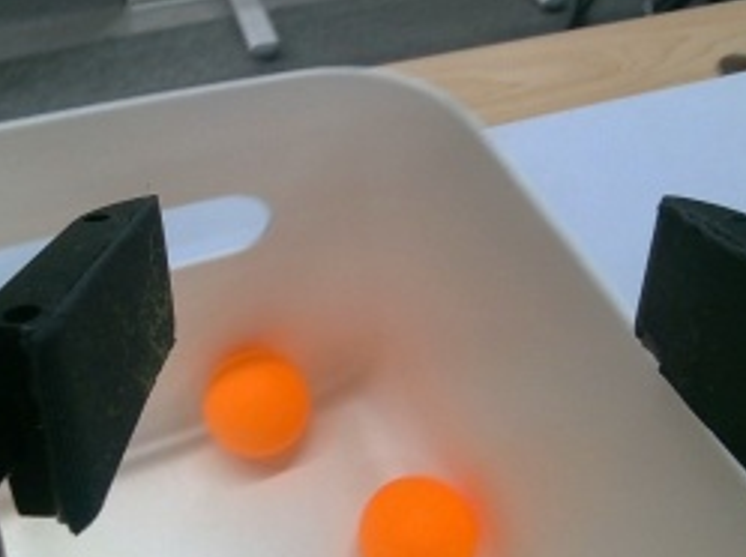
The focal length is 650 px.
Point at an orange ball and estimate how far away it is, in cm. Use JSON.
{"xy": [420, 531], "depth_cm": 21.5}
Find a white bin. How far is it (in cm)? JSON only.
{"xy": [411, 282], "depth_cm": 21.6}
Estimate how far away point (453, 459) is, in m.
0.23
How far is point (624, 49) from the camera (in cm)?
48.3
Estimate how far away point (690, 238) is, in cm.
9.5
